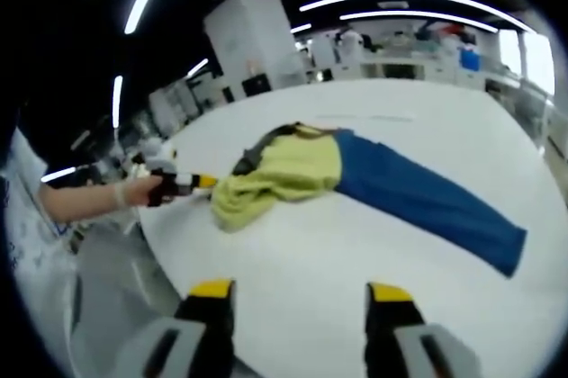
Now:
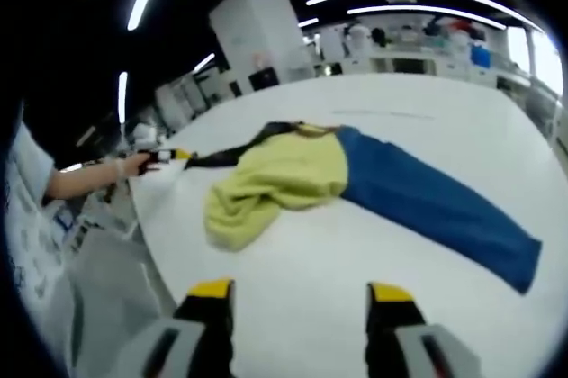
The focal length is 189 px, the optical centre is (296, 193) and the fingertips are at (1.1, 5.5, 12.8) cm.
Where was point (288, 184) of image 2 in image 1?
[287, 180]
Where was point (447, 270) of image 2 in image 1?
[431, 252]
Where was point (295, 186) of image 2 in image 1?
[294, 182]
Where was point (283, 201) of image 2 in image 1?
[280, 194]
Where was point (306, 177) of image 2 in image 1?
[304, 174]
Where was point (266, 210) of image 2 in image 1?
[264, 201]
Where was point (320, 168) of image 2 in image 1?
[316, 166]
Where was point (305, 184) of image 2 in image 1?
[303, 180]
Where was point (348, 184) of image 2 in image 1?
[341, 178]
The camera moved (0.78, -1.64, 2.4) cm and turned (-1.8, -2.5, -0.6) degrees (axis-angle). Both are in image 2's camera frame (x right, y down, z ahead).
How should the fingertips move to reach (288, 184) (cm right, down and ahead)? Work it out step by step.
In image 1: (287, 180)
Lens distortion: small
Corrected for the turn = (287, 180) rotated by (1.8, 2.5, 0.6) degrees = (295, 174)
Parallax in y = 174 − 184 = -10 px
Pixels from centre = 174 − 193 = -19 px
Depth = (focal length × move down − pixels from centre × move ahead) ÷ parallax = (189 × (-1.64) − (-19) × 2.4) ÷ (-10) = (-309.96 − (-45.6)) ÷ (-10) = -264.36 ÷ (-10) = 26.4 cm
Right of the camera = (x − centre x) × depth ÷ focal length = (288 − 296) × 26.4 ÷ 189 = -1.1 cm
Down from the camera = (y − centre y) × depth ÷ focal length = (184 − 193) × 26.4 ÷ 189 = -1.3 cm
From the fingertips = (right, down, depth) − fingertips = (-1.1, -1.3, 26.4) − (1.1, 5.5, 12.8) = (-2.2, -6.8, 13.6) cm
If I closed now, would that point be between the fingertips? no
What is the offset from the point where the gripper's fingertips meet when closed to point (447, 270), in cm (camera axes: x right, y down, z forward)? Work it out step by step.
In image 1: (431, 252)
Lens distortion: too large to triangulate
Depth by eye ≈ 13.6 cm
Right of the camera ≈ 15.6 cm
Down from the camera ≈ 7.9 cm
From the fingertips = (right, down, depth) − fingertips = (15.6, 7.9, 13.6) − (1.1, 5.5, 12.8) = (14.5, 2.4, 0.8) cm
If I closed now, would that point be between the fingertips? no
